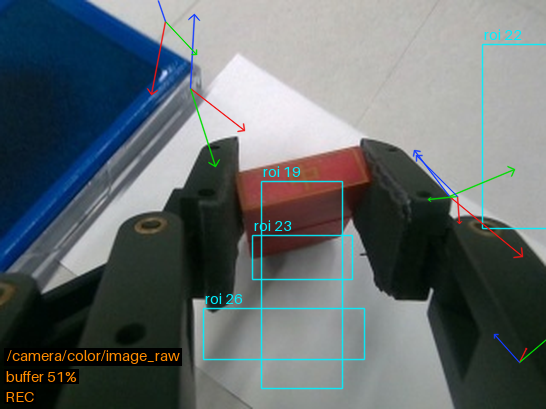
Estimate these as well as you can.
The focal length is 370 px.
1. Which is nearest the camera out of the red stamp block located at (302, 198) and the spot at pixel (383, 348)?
red stamp block located at (302, 198)
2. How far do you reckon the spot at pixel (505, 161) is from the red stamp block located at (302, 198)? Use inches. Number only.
4.5
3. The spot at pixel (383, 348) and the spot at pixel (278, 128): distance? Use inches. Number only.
3.5
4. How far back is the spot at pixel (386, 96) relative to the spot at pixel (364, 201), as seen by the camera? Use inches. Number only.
2.6
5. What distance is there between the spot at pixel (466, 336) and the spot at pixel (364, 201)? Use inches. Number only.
1.5
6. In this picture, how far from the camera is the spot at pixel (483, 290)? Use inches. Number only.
2.3
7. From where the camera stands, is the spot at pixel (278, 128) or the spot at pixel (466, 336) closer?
spot at pixel (466, 336)
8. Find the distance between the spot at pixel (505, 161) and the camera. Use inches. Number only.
6.0
